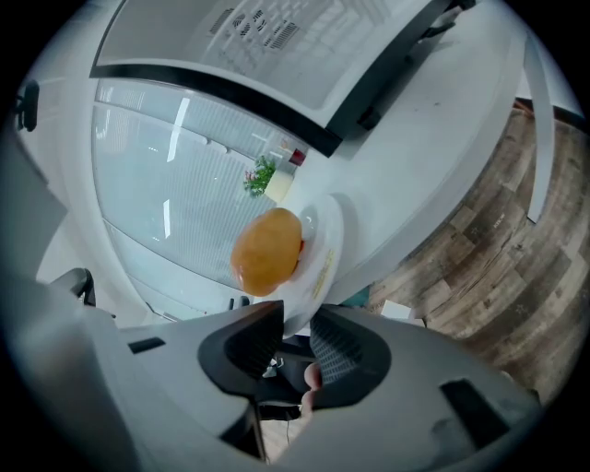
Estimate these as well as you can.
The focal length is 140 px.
Prompt: Tell me how much more distant point (197,208) is than point (212,149).
Response: around 18.3 cm

Prompt: Measure how far point (197,208) and point (359,171) are from each other.
Response: around 87.6 cm

Prompt: Determine the distance from point (220,209) to the bun seen at (268,251).
Response: around 74.5 cm

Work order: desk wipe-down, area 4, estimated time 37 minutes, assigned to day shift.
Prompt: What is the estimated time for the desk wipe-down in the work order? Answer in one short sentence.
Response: The estimated time is 37 minutes.

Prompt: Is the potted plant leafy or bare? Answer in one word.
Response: Leafy

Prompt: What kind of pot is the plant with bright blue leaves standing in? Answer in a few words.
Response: Pale pot; the leaves are green.

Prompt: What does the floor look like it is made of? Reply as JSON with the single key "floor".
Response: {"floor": "wood planks"}

